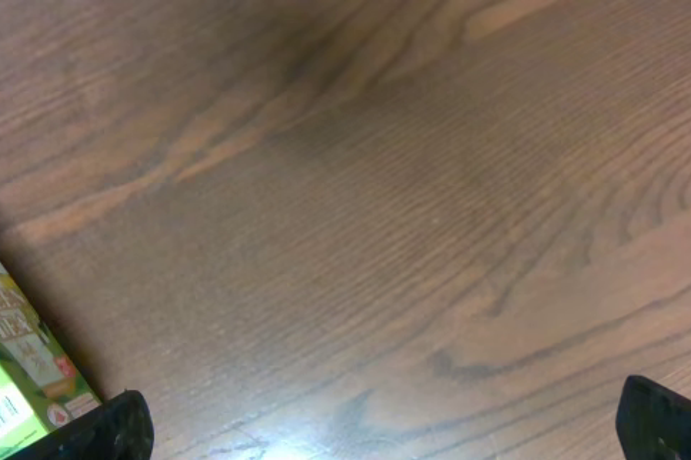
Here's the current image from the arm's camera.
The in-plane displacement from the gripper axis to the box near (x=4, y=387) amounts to 19.0 cm to the left and 8.9 cm down.
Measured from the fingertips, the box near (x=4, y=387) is 23.8 cm away.
